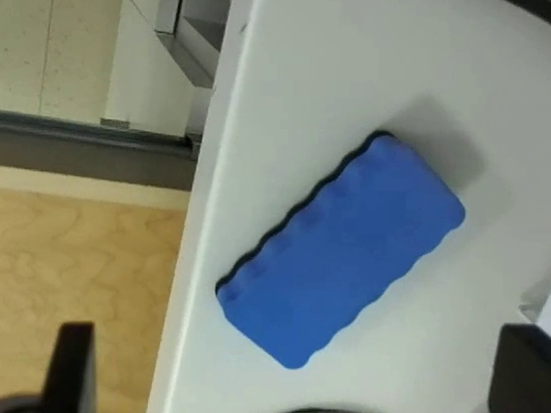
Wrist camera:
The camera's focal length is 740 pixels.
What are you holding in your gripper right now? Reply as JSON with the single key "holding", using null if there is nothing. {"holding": null}
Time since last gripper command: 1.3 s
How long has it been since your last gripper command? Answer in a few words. 1.3 seconds
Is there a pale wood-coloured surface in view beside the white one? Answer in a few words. Yes, there is.
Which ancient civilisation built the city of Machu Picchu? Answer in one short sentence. Machu Picchu was built by the Inca.
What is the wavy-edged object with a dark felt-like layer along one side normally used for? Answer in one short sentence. It is normally used for wiping marks off a whiteboard.
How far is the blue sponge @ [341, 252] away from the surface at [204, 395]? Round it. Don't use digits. Ten centimetres
